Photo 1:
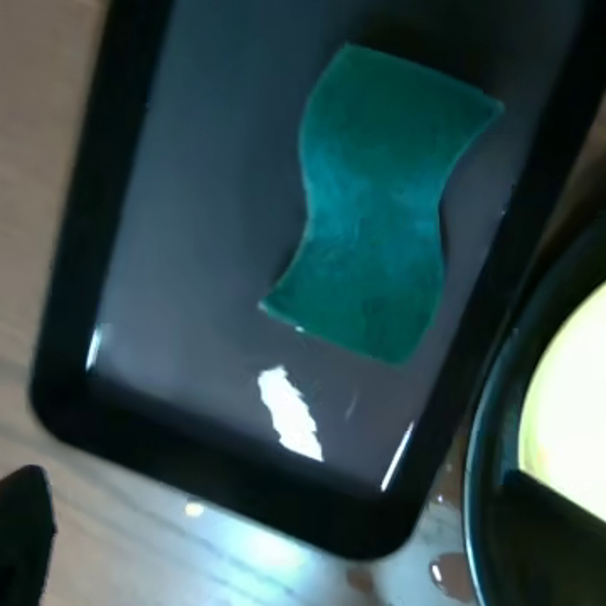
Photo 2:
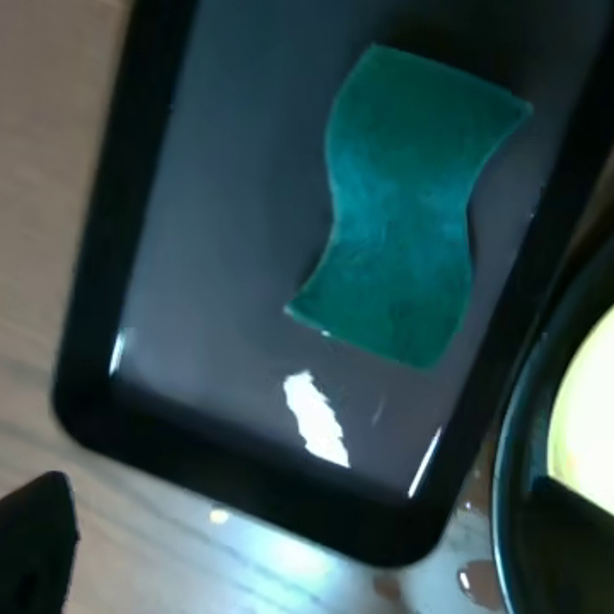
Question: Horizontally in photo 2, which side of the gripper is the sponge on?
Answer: Right

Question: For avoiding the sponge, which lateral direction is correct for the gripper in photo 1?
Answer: Left

